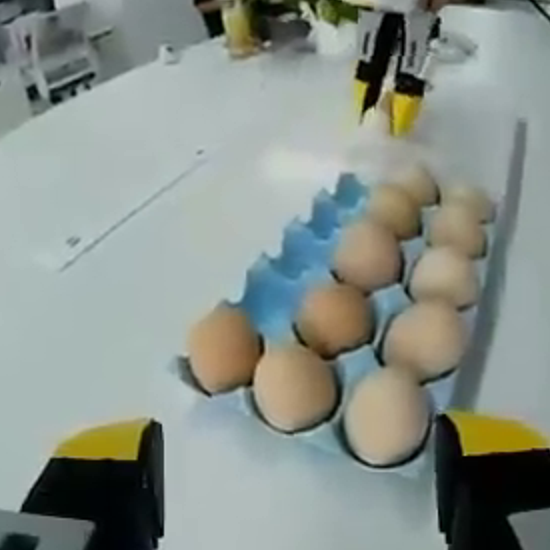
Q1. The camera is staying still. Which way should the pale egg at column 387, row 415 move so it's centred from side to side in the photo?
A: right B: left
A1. B

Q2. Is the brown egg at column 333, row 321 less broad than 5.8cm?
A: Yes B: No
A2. A

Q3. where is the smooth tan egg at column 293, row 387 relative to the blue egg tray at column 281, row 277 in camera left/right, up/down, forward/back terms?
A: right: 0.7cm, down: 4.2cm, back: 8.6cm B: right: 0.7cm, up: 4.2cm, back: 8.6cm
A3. A

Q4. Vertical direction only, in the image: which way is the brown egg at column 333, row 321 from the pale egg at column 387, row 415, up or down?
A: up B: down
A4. A

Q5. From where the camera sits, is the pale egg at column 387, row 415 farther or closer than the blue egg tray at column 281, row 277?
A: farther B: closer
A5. B

